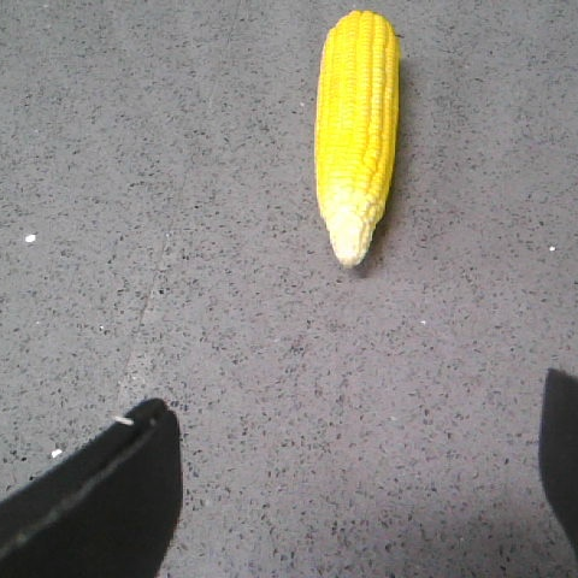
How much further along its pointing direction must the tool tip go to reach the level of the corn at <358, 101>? Approximately 25.4 centimeters.
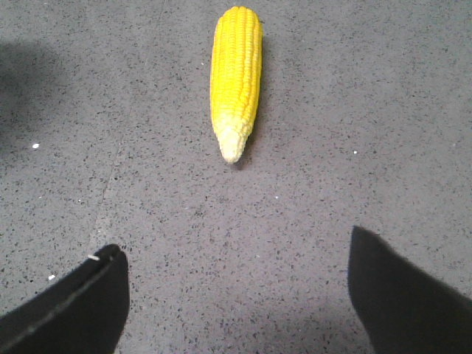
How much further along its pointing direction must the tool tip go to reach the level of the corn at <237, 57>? Approximately 25.9 centimeters.
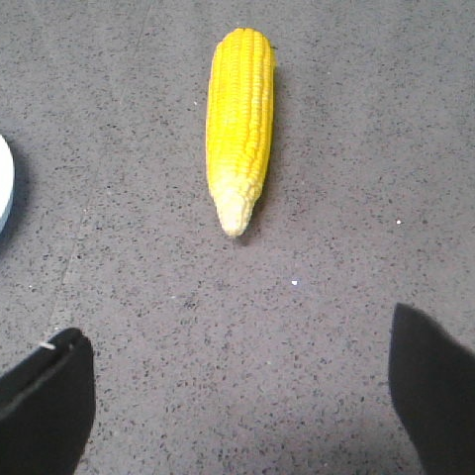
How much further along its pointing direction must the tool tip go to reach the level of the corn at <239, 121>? Approximately 23.9 centimeters.
